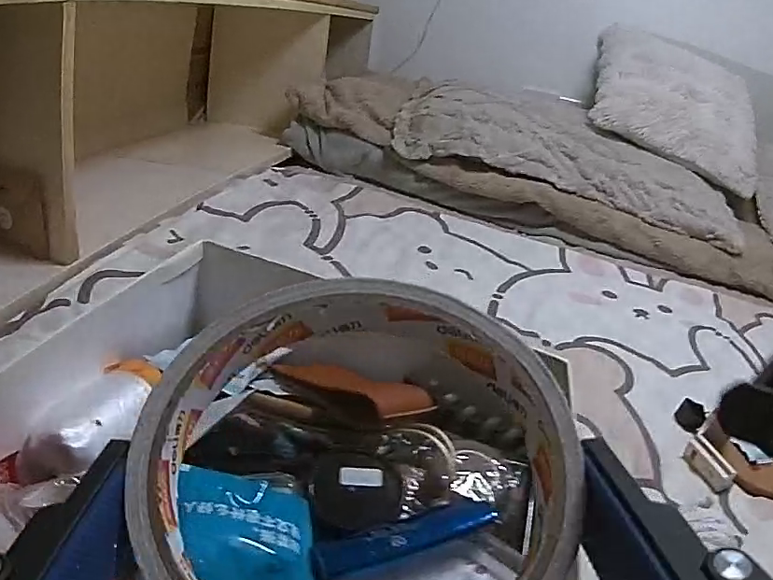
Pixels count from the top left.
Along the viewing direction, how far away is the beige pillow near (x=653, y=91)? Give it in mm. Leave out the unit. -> 971
